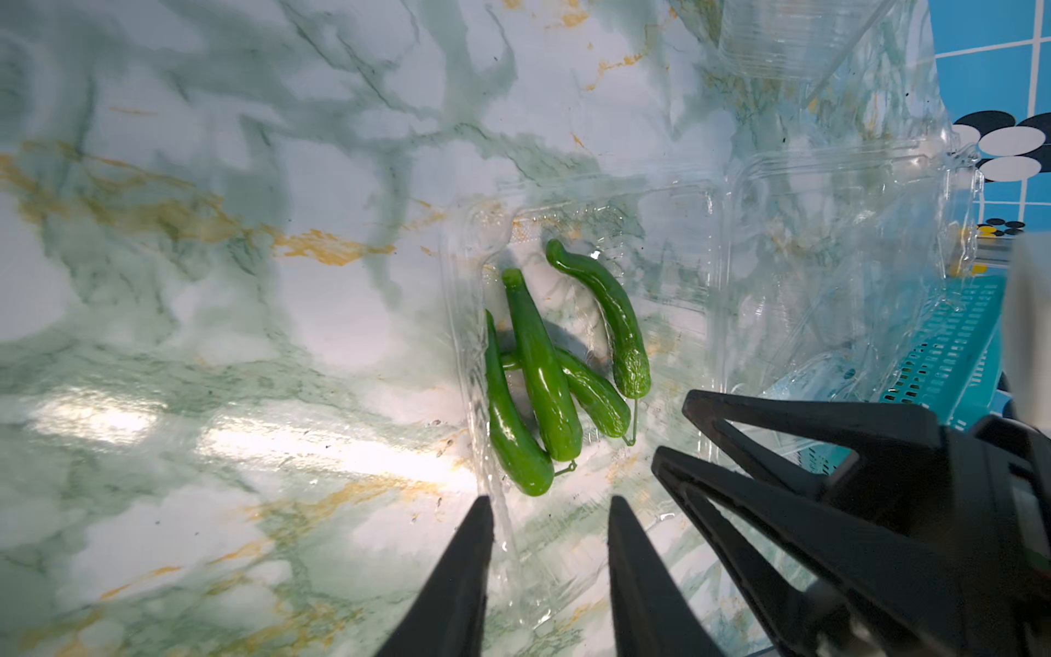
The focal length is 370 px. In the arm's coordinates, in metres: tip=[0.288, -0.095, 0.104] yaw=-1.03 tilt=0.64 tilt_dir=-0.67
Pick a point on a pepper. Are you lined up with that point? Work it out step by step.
Pepper: at (545, 379)
Where the gripper would land if lowered straight down: (426, 382)
Gap right in the image ≈ 0.048 m
Gap up in the image ≈ -0.002 m
Image right, in the arm's axes = (cos(yaw), sin(yaw)) = (cos(-1.03), sin(-1.03)) = (0.515, -0.857)
Image up, in the arm's axes = (-sin(yaw), cos(yaw)) = (0.857, 0.515)
Move = gap right * image right + gap up * image up = 0.048 * (0.515, -0.857) + (-0.002) * (0.857, 0.515) = (0.023, -0.042) m
Goal = tip + move = (0.288, -0.095) + (0.023, -0.042) = (0.311, -0.137) m
Distance to move = sqrt(0.023^2 + (-0.042)^2) = 0.048 m
Lined up (within 0.02 m)? 0.048 >= 0.02, so no
